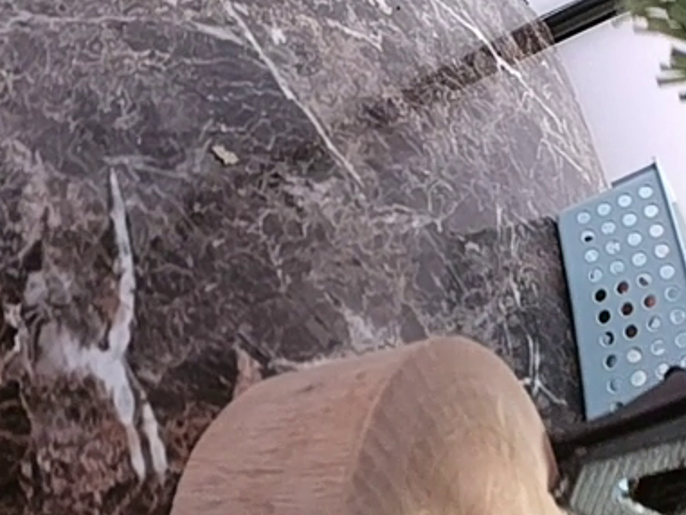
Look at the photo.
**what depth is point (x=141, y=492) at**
around 12cm

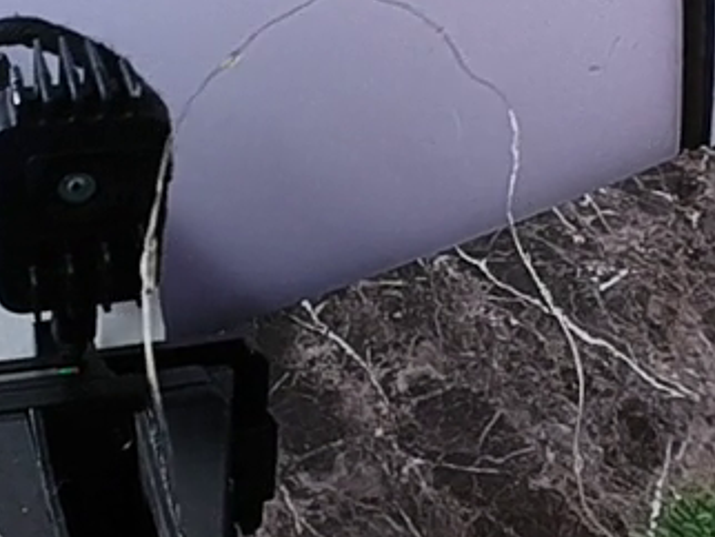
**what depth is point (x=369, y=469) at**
around 56cm

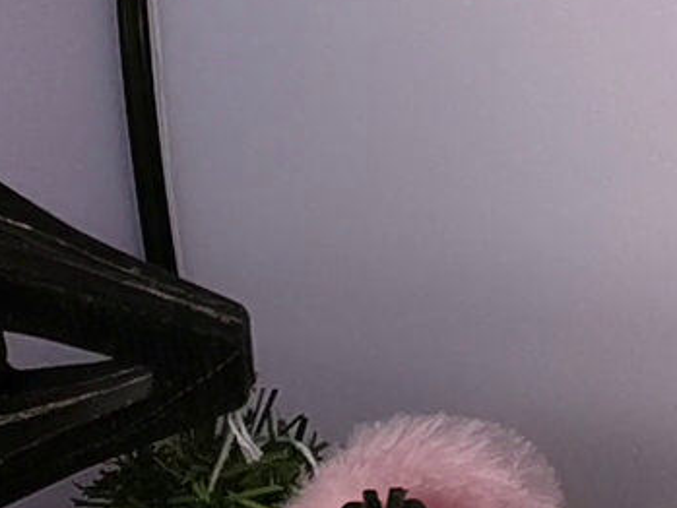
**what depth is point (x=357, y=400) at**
around 75cm

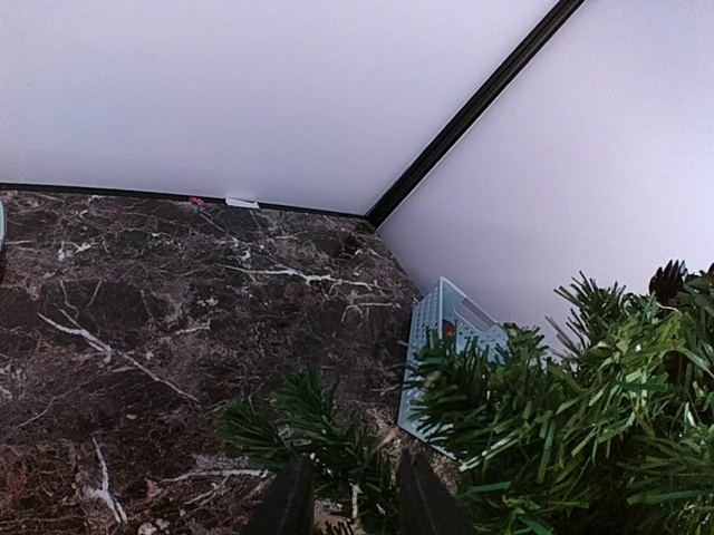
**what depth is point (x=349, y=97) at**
around 56cm

